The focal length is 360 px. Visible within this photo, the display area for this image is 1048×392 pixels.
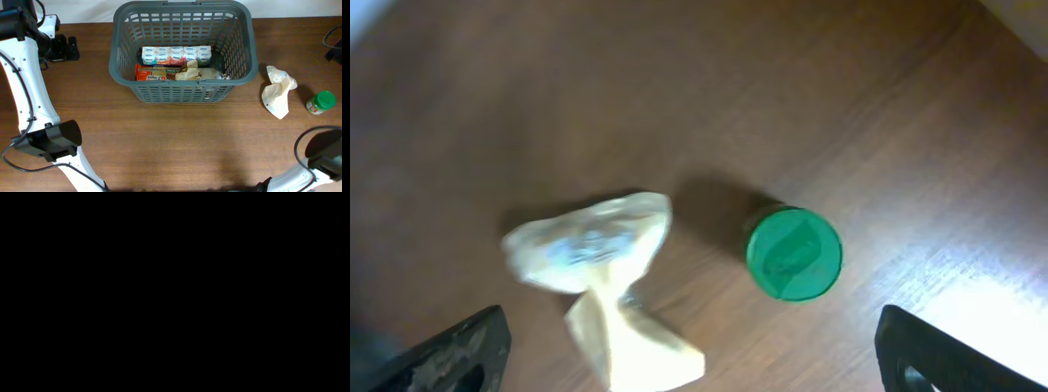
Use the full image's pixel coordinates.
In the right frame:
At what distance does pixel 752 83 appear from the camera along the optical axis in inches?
12.90

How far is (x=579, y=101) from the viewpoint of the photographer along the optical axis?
34.0 cm

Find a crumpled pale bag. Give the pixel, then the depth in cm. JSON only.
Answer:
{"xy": [606, 272], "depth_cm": 26.3}

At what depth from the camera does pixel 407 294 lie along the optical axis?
0.35m

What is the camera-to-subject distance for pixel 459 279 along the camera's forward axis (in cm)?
35.1

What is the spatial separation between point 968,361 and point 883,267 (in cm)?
28.5

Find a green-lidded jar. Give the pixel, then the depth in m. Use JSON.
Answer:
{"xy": [792, 253], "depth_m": 0.245}

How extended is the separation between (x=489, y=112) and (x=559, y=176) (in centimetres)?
9.6

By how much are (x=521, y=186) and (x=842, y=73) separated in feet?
1.06

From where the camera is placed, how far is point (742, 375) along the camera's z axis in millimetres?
332

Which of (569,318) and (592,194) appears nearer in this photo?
(569,318)

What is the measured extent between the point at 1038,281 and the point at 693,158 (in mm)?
327

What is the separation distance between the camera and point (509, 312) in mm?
348

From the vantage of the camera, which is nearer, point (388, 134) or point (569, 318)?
point (569, 318)

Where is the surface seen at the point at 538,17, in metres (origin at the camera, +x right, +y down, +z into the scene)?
(-0.154, -0.173, 0.342)

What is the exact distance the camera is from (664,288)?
33.6 centimetres

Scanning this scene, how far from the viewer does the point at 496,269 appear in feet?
1.14

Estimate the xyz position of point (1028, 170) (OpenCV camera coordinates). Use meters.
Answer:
(0.294, -0.022, 0.311)
